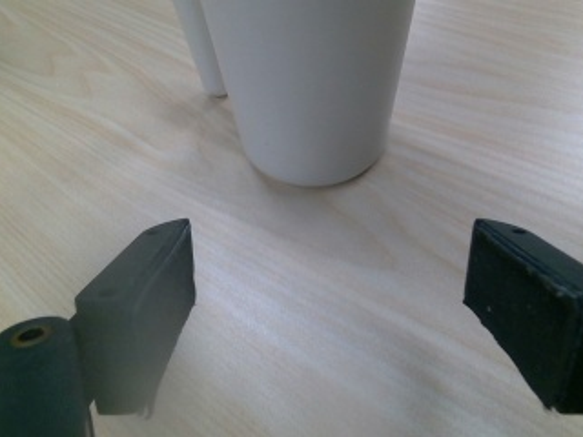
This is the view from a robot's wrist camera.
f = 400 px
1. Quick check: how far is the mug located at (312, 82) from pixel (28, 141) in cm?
~17.2 centimetres.
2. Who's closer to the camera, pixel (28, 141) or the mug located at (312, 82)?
The mug located at (312, 82).
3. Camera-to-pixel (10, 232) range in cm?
~18.0 centimetres.
